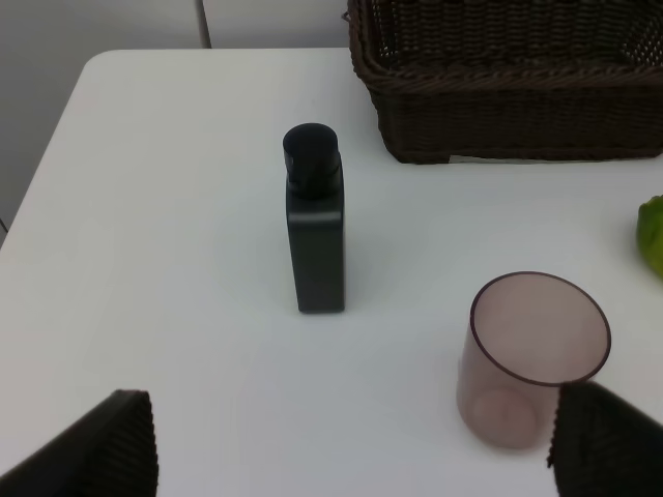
If one arm comes in from the left edge of the photo and another from the right, which arm is nearer to the dark brown basket near (549, 80), left or right?
Answer: right
If you counted objects on each side of the photo's vertical midline, which side's count, left or right, would leave out the dark brown basket near (549, 80)?
Answer: left
